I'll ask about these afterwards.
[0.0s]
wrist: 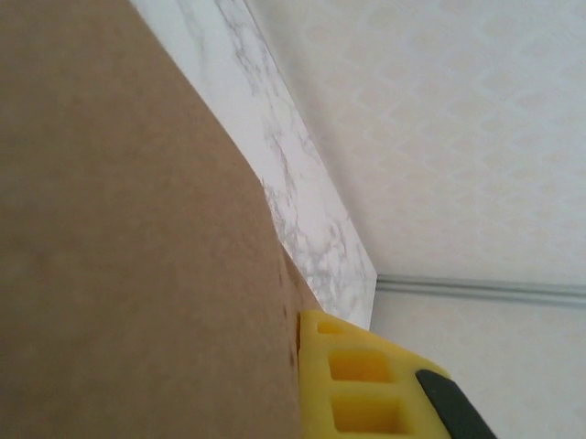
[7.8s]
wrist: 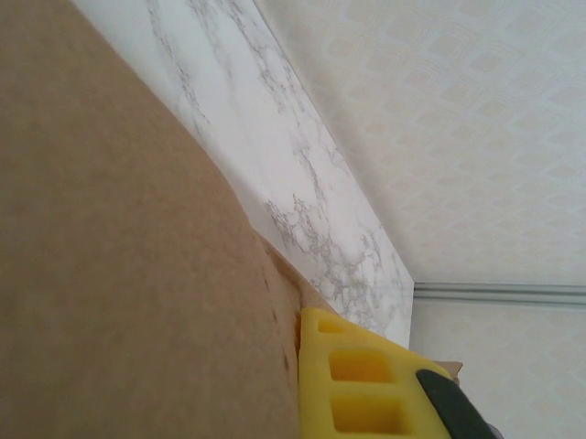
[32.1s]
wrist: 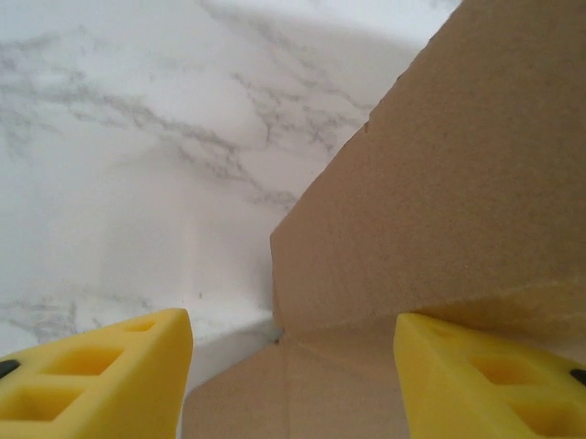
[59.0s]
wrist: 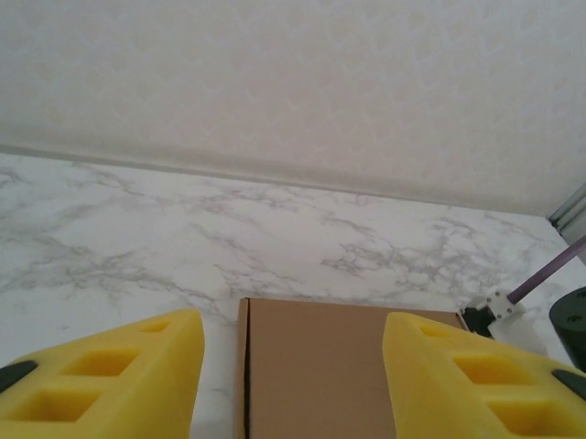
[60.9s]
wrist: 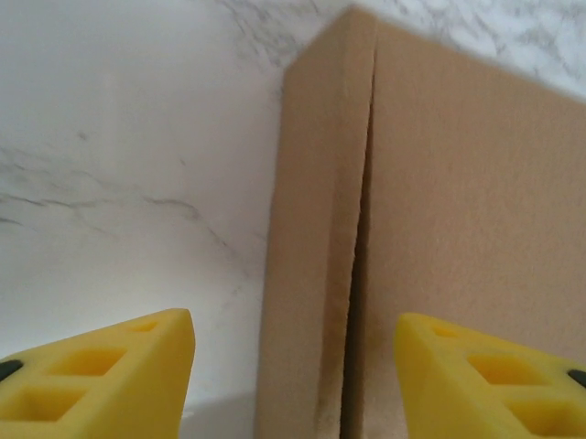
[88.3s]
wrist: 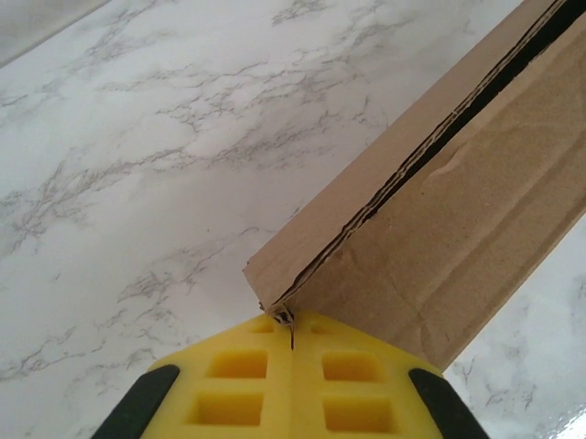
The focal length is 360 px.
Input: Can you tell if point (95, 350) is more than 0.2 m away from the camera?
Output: Yes
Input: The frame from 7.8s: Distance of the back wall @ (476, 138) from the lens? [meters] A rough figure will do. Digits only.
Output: 0.46
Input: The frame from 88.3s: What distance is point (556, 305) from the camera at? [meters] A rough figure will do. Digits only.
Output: 0.25
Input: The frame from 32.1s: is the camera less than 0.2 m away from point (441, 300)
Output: Yes
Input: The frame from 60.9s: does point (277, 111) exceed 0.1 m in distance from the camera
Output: Yes
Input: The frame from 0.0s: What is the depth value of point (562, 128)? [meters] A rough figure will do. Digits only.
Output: 0.41
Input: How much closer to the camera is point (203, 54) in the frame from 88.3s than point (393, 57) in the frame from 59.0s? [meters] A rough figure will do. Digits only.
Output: 0.14
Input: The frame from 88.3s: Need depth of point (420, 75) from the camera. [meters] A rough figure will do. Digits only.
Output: 0.33
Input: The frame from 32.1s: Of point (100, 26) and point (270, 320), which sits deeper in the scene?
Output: point (100, 26)
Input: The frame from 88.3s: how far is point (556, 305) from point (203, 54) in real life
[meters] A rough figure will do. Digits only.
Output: 0.39
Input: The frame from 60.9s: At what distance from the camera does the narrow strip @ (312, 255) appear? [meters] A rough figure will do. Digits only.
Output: 0.11
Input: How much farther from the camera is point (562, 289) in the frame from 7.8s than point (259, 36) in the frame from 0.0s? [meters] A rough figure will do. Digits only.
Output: 0.32
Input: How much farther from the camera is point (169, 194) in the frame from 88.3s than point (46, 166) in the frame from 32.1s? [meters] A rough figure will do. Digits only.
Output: 0.14
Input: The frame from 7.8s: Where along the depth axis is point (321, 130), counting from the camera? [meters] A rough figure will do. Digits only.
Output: 0.46
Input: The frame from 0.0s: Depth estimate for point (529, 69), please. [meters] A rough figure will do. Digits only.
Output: 0.36
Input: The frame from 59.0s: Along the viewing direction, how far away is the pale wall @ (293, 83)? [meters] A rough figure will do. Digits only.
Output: 0.53
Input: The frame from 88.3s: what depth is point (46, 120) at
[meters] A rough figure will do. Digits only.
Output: 0.38
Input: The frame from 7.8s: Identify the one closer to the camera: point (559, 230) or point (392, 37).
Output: point (392, 37)
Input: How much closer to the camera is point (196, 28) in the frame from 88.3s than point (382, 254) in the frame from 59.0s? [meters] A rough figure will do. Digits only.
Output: 0.18
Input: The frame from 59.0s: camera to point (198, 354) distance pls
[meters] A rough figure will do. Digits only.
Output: 0.09
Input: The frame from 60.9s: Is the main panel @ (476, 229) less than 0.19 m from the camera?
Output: Yes
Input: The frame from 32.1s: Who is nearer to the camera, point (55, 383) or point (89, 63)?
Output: point (55, 383)
